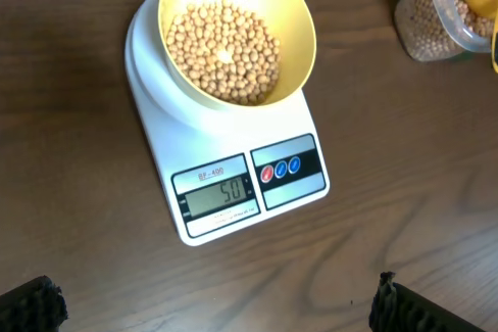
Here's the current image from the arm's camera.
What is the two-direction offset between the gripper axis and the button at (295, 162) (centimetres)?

right 6.9 cm / down 4.4 cm

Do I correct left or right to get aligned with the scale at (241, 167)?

right

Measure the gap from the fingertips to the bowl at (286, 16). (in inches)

9.8 in

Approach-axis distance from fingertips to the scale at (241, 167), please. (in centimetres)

19.3 cm

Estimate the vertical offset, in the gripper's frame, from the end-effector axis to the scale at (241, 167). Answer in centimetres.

down 4.0 cm

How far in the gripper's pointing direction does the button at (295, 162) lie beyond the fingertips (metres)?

0.211 m

